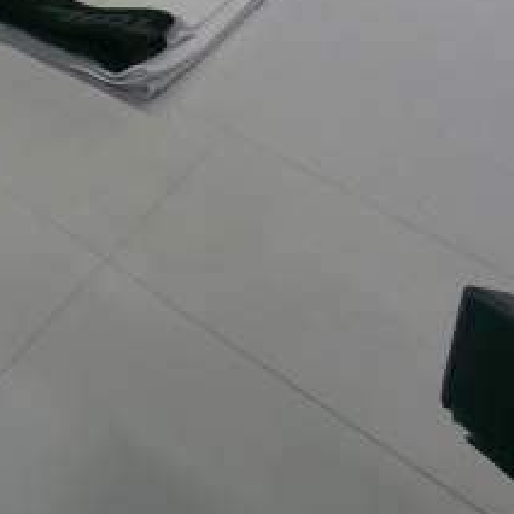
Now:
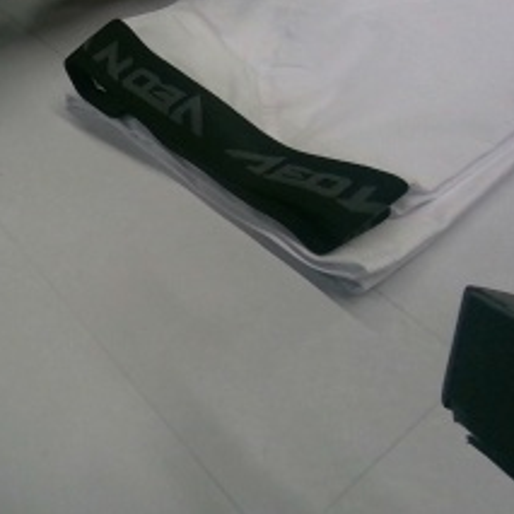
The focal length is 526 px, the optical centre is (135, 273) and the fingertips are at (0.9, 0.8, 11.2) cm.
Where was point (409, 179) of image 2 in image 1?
[173, 14]
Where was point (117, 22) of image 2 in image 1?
out of view
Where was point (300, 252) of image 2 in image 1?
[102, 73]
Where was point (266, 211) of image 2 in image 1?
[75, 49]
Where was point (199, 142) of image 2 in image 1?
[19, 6]
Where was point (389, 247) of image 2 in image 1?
[165, 61]
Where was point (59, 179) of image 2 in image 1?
out of view
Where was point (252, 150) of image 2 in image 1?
[60, 7]
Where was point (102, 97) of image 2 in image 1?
out of view
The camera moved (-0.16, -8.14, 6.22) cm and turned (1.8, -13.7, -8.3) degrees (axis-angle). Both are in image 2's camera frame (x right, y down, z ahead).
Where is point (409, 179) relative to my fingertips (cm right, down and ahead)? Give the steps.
Same point in image 1: (173, 14)
Lens distortion: small
Corrected for the turn = (173, 14) rotated by (-1.8, 13.7, 8.3) degrees = (341, 38)
Disparity in y = 38 - 179 = -141 px
Pixels from centre = 38 - 273 = -235 px
Depth = (focal length × move down - pixels from centre × move ahead) / disparity = (526 × (-8.14) - (-235) × 6.22) / (-141) = (-4281.64 - (-1461.7)) / (-141) = -2819.94 / (-141) = 20.0 cm
Right of the camera = (x - centre x) × depth / focal length = (409 - 135) × 20.0 / 526 = 10.4 cm
Down from the camera = (y - centre y) × depth / focal length = (179 - 273) × 20.0 / 526 = -3.6 cm
From the fingertips = (right, down, depth) - fingertips = (10.4, -3.6, 20.0) - (0.9, 0.8, 11.2) = (9.5, -4.4, 8.8) cm
Between the fingers? no
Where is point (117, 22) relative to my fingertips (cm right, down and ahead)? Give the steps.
Same point in image 1: out of view, so can't triangulate
Depth ≈ 25.5 cm
Right of the camera = (x - centre x) × depth / focal length = (117 - 135) × 25.5 / 526 = -0.9 cm
Down from the camera = (y - centre y) × depth / focal length = (22 - 273) × 25.5 / 526 = -12.2 cm
From the fingertips = (right, down, depth) - fingertips = (-0.9, -12.2, 25.5) - (0.9, 0.8, 11.2) = (-1.8, -13.0, 14.3) cm
Between the fingers? no
